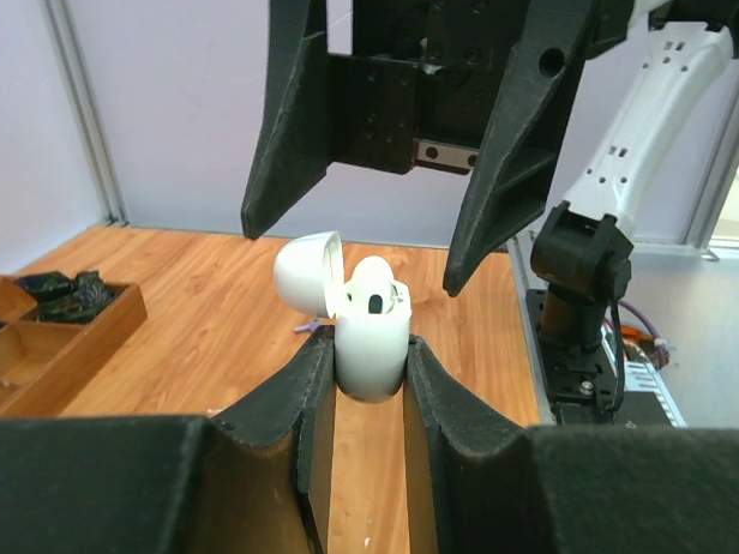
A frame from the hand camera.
Input: From the camera's point of view, is the spot at pixel 258,100 more than 1 metre away?
A: Yes B: No
Output: B
Input: What's the depth of the spot at pixel 418,339 in this frame?
A: 0.13 metres B: 0.20 metres C: 0.44 metres D: 0.29 metres
Output: A
Input: Please tell me the depth of the spot at pixel 532,94 as seen from the camera.
A: 0.23 metres B: 0.15 metres
Output: B
Input: is the spot at pixel 128,120 nearer to camera compared to the spot at pixel 388,380
A: Yes B: No
Output: B
Input: Compute the depth of the spot at pixel 304,13 in camera coordinates.
A: 0.17 metres B: 0.08 metres
Output: A
Input: From where this photo was taken, how far away is the spot at pixel 24,112?
A: 0.42 metres B: 0.70 metres
Output: B
Input: I need the actual distance from the spot at pixel 532,94 to the spot at pixel 418,339, not the on-screen one.
A: 0.09 metres B: 0.14 metres C: 0.24 metres D: 0.39 metres
Output: A
